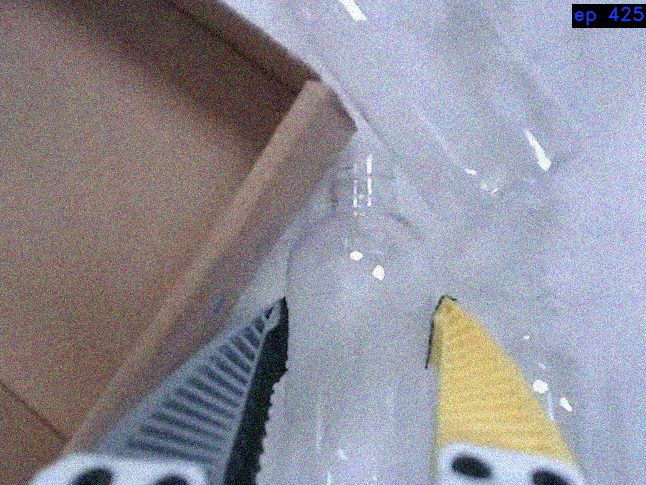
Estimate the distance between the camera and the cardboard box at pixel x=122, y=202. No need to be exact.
17 cm
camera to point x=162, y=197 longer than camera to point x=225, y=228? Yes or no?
yes
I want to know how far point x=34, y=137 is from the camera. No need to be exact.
18 cm
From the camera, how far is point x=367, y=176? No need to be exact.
15 cm
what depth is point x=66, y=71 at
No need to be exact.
17 cm
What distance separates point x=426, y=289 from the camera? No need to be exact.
15 cm
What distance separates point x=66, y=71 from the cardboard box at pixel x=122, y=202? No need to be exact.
5 cm
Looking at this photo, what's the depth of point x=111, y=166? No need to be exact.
17 cm
